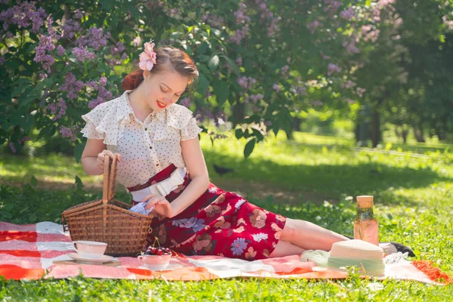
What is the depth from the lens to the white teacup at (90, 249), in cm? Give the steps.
Opposite edges: (74, 244), (106, 247)
True span parallel to the image plane ≈ 16.4 cm
Apparent span = √((106 − 74)² + (247 − 244)²) = 32 px
Focal length ≈ 670 px
Distance from the camera = focal length × true span ÷ apparent span = 670 × 16.4 ÷ 32 = 343.4 cm
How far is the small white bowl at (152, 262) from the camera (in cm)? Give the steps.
Opposite edges: (138, 260), (170, 260)
True span parallel to the image plane ≈ 16.1 cm
Apparent span = 170 − 138 = 32 px
Distance from the camera = focal length × true span ÷ apparent span = 670 × 16.1 ÷ 32 = 337.1 cm
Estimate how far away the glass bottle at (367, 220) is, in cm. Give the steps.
Opposite edges: (364, 195), (367, 241)
True span parallel to the image plane ≈ 28.2 cm
Apparent span = √((367 − 364)² + (241 − 195)²) = 46 px
Distance from the camera = focal length × true span ÷ apparent span = 670 × 28.2 ÷ 46 = 410.7 cm
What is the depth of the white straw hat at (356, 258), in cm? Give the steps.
Opposite edges: (329, 252), (384, 263)
True span parallel to the image plane ≈ 29.3 cm
Apparent span = √((384 − 329)² + (263 − 252)²) = 56 px
Distance from the camera = focal length × true span ÷ apparent span = 670 × 29.3 ÷ 56 = 350.6 cm
